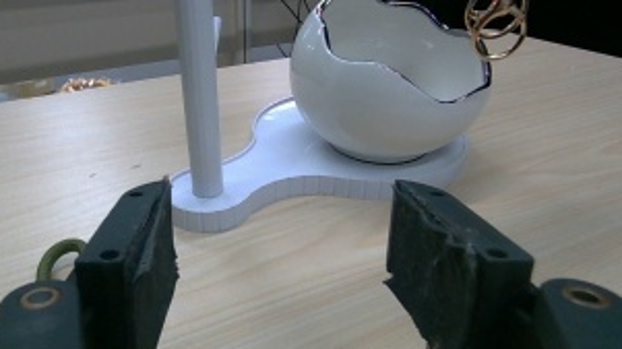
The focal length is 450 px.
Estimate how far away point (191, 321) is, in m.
0.22
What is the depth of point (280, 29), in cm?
174.0
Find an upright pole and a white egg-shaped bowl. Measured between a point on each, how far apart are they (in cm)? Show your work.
Upright pole: at (195, 58), depth ≈ 23.9 cm
White egg-shaped bowl: at (387, 89), depth ≈ 26.1 cm
Gap across the image ≈ 11.0 cm
Depth gap = 26.1 - 23.9 = 2.2 cm
Distance = √(gap across the image² + depth gap²) = √(11.0² + 2.2²) = 11.2 cm
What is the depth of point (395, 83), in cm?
25.8
